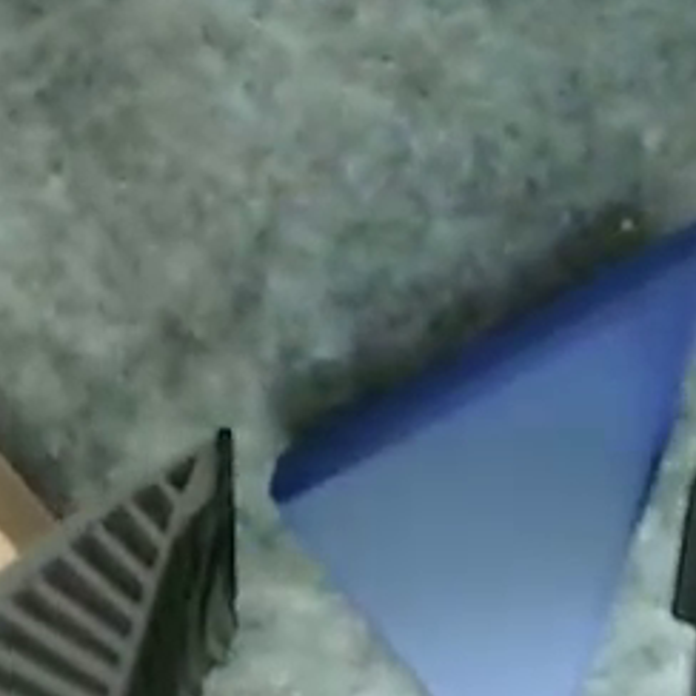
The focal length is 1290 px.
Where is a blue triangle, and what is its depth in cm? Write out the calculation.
Location: (469, 506)
Opposite edges: (331, 422), (637, 523)
Span in the image = sqrt((637 - 331)**2 + (523 - 422)**2) = 322 px
Real span ~ 2.9 cm
Distance = focal length * real span / span in the image = 1290 * 2.9 / 322 = 11.6 cm
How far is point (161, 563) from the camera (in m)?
0.097
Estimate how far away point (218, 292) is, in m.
0.118
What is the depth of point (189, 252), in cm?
11.6
